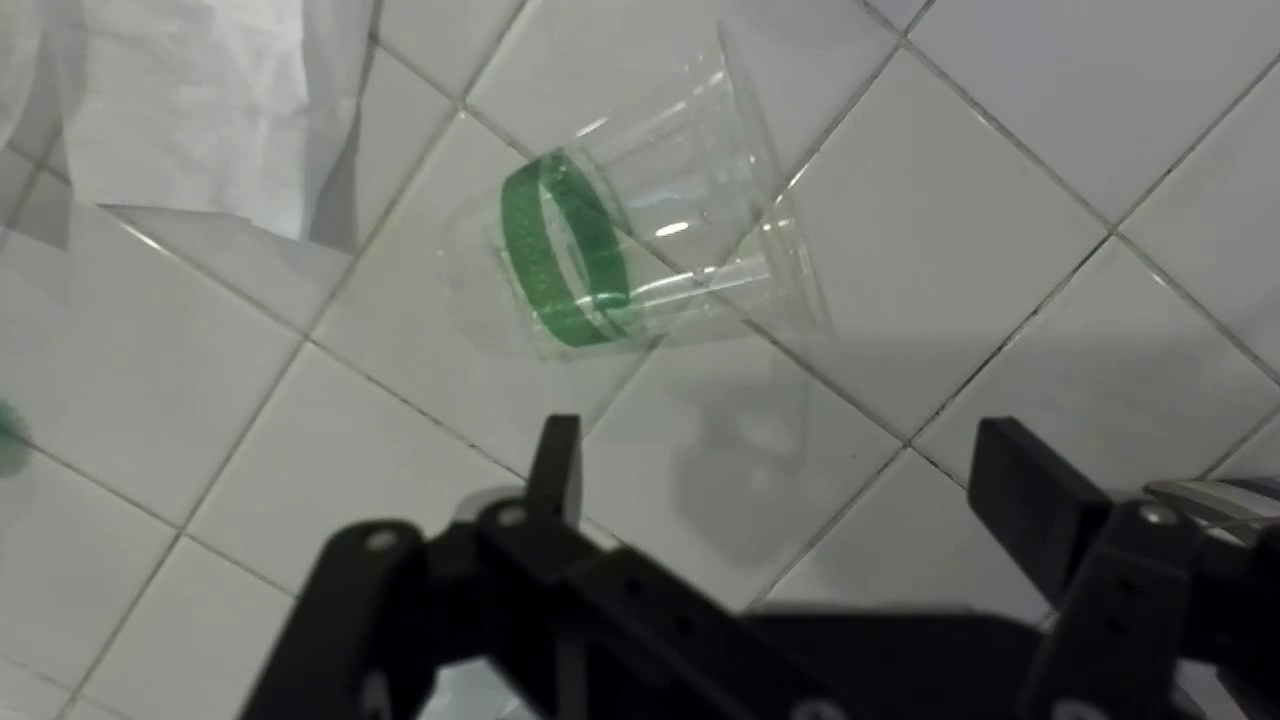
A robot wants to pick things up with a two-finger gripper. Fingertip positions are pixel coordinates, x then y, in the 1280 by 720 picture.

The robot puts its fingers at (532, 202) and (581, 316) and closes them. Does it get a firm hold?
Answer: No

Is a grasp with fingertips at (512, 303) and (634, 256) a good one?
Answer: Yes

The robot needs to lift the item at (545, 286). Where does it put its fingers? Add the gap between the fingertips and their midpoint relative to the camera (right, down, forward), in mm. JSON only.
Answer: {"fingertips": [[503, 289], [630, 238]], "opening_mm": 52, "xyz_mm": [-29, -37, 277]}

